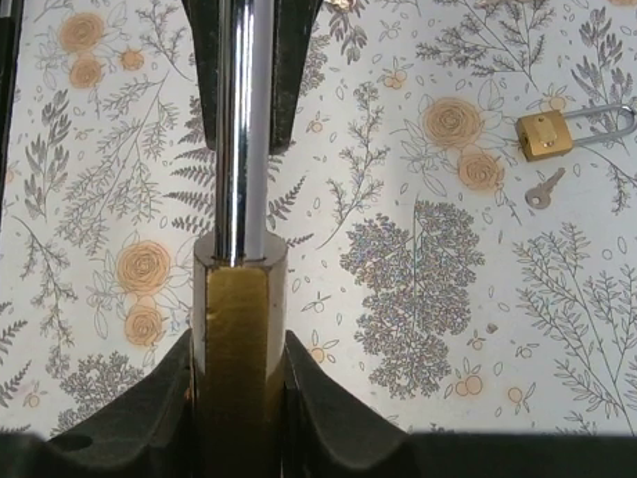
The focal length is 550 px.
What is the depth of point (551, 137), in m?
0.350
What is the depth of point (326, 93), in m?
0.398
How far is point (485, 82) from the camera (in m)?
0.381
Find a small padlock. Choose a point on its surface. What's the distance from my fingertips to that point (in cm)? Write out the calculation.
Where the fingertips would meet: at (240, 340), depth: about 14.9 cm
Small padlock: at (544, 136), depth: about 35.1 cm
Ahead = object depth - fingertip depth = 35.1 - 14.9 = 20.2 cm
Right of the fingertips: about 19.6 cm
Down from the fingertips: about -10.6 cm
Straight-line distance = sqrt(ahead^2 + right^2 + down^2) = sqrt(20.2^2 + 19.6^2 + (-10.6)^2) = 30.1 cm
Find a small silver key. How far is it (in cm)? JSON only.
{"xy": [539, 198], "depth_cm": 35.3}
